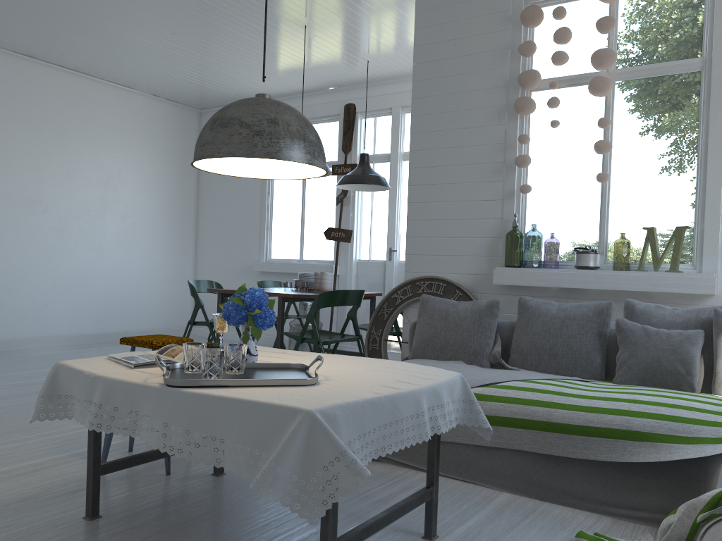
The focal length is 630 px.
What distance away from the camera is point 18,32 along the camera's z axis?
6971 mm

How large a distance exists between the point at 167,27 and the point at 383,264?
379cm

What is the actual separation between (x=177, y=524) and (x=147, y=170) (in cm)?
753

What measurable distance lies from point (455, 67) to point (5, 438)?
4.26m

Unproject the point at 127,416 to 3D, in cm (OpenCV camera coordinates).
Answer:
(-88, 51, 236)

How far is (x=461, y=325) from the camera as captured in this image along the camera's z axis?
4.38 m

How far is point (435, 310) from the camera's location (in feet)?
15.0

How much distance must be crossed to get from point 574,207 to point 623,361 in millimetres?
1377

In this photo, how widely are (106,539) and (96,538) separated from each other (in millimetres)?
42

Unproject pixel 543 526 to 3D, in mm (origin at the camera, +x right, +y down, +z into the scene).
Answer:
(847, 1138, 2904)

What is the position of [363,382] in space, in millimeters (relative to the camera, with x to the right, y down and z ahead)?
(10, 402, 2501)

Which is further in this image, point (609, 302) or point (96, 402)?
point (609, 302)

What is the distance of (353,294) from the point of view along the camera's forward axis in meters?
5.37

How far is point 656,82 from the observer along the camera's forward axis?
436cm

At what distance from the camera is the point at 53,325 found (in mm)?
8241

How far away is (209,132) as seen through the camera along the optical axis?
8.43ft

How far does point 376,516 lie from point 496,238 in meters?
3.02

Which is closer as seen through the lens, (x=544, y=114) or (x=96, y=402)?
(x=96, y=402)

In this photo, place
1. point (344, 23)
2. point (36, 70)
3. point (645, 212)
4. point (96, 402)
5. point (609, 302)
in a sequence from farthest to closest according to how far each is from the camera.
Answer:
point (36, 70)
point (344, 23)
point (645, 212)
point (609, 302)
point (96, 402)

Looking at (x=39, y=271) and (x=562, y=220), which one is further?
(x=39, y=271)

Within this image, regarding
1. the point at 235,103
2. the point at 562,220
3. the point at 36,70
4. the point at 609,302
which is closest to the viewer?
the point at 235,103

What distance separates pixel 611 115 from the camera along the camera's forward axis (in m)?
4.51

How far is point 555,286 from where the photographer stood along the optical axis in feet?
14.8
